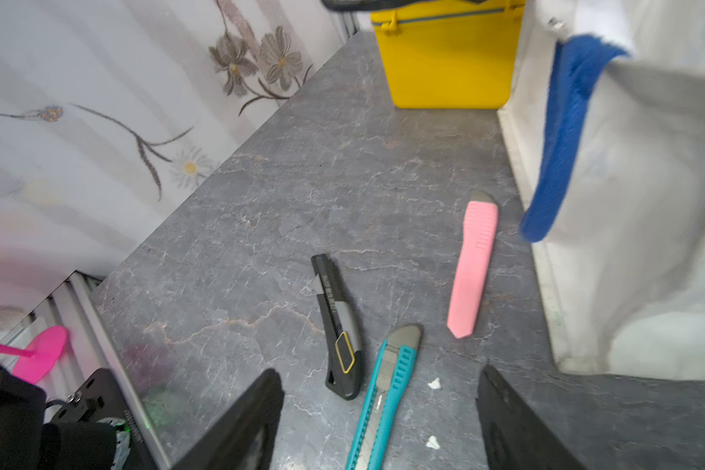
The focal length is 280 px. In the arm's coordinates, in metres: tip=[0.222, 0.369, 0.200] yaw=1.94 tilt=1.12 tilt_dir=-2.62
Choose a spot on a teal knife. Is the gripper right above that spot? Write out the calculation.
Teal knife: at (394, 366)
Going straight down, the gripper lands at: (437, 423)
Error right in the picture ~ -0.032 m
Error up in the picture ~ 0.041 m
Picture right, in the arm's axes = (cos(yaw), sin(yaw)) = (cos(1.94), sin(1.94)) = (-0.361, 0.933)
Picture up, in the arm's axes = (-sin(yaw), cos(yaw)) = (-0.933, -0.361)
Move = error right * picture right + error up * picture up = -0.032 * (-0.361, 0.933) + 0.041 * (-0.933, -0.361) = (-0.027, -0.045) m
New position = tip + move = (0.222, 0.369) + (-0.027, -0.045) = (0.195, 0.324) m
Distance to move = sqrt((-0.027)**2 + (-0.045)**2) = 0.052 m
Lined up (within 0.02 m)? 0.052 >= 0.02, so no
